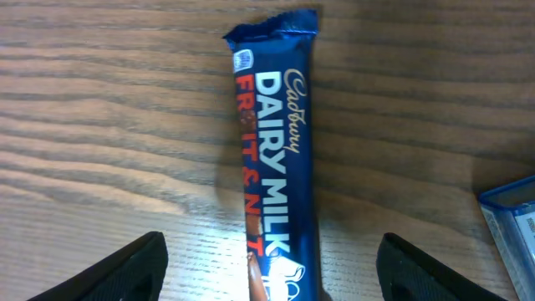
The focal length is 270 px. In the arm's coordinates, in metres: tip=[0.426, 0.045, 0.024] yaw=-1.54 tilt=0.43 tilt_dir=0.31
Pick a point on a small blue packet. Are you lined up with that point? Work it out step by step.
Small blue packet: at (507, 201)
Going straight down, the gripper lands at: (271, 233)
Error right in the picture ≈ 0.089 m
Error up in the picture ≈ 0.015 m
Picture right, in the arm's axes = (cos(yaw), sin(yaw)) = (cos(-1.54), sin(-1.54)) = (0.031, -1.000)
Picture up, in the arm's axes = (-sin(yaw), cos(yaw)) = (1.000, 0.031)
Move = error right × picture right + error up × picture up = 0.089 × (0.031, -1.000) + 0.015 × (1.000, 0.031) = (0.018, -0.089) m
Target = tip + move = (0.426, 0.045) + (0.018, -0.089) = (0.444, -0.044) m
Length of the move = √(0.018² + (-0.089)²) = 0.091 m
Lined up (within 0.02 m)? 0.091 ≥ 0.02, so no
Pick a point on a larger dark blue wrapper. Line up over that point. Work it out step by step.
Larger dark blue wrapper: at (270, 44)
Going straight down, the gripper lands at: (271, 233)
Error right in the picture ≈ -0.002 m
Error up in the picture ≈ 0.075 m
Picture right, in the arm's axes = (cos(yaw), sin(yaw)) = (cos(-1.54), sin(-1.54)) = (0.031, -1.000)
Picture up, in the arm's axes = (-sin(yaw), cos(yaw)) = (1.000, 0.031)
Move = error right × picture right + error up × picture up = -0.002 × (0.031, -1.000) + 0.075 × (1.000, 0.031) = (0.075, 0.004) m
Target = tip + move = (0.426, 0.045) + (0.075, 0.004) = (0.501, 0.049) m
Length of the move = √(0.075² + 0.004²) = 0.075 m
Lined up already (within 0.02 m)? 0.075 ≥ 0.02, so no
